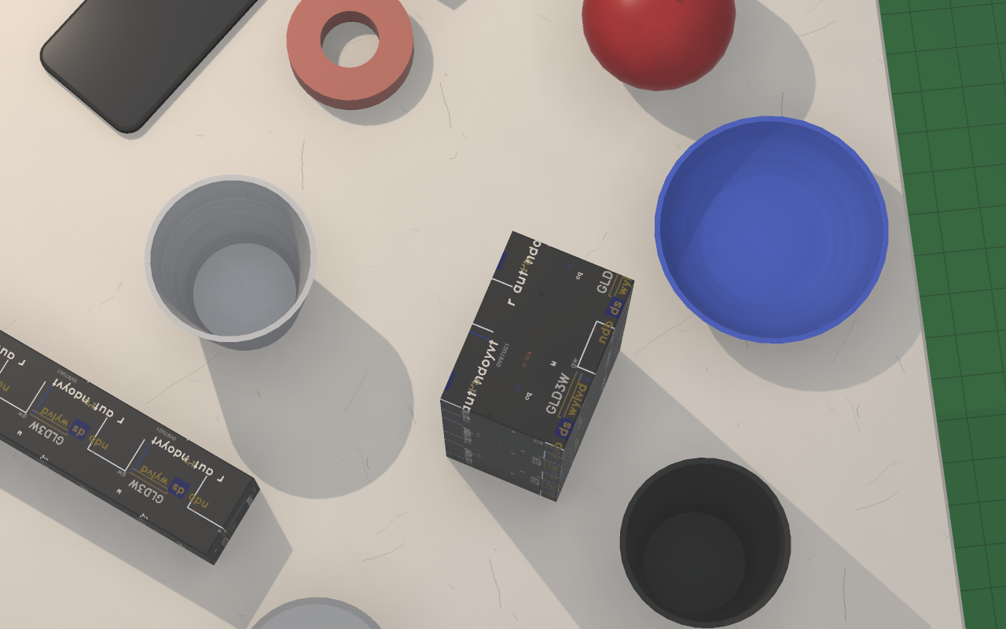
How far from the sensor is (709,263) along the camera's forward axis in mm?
1520

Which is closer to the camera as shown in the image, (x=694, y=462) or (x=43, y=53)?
(x=694, y=462)

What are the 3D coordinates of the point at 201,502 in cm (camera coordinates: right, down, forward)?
(-15.5, 9.7, 145.6)

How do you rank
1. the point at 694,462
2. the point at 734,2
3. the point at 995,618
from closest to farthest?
the point at 694,462 → the point at 734,2 → the point at 995,618

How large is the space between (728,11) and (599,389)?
21.4 cm

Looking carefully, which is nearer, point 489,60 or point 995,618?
point 489,60

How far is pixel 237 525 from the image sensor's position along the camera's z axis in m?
1.492

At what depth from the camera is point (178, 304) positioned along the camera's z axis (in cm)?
147.1

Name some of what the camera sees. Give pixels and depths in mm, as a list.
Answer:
- bowl [771,229]: 1524 mm
- cup [705,542]: 1489 mm

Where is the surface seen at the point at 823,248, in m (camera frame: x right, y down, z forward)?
(0.172, -0.035, 1.522)

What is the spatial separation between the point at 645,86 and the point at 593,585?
265mm

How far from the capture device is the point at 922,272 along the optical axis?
7.831 feet

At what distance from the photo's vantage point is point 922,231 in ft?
7.855

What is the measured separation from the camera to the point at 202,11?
1545 millimetres

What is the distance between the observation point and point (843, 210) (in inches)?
59.86

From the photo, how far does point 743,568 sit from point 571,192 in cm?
22.3

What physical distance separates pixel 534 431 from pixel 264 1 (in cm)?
34.8

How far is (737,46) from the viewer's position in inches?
61.02
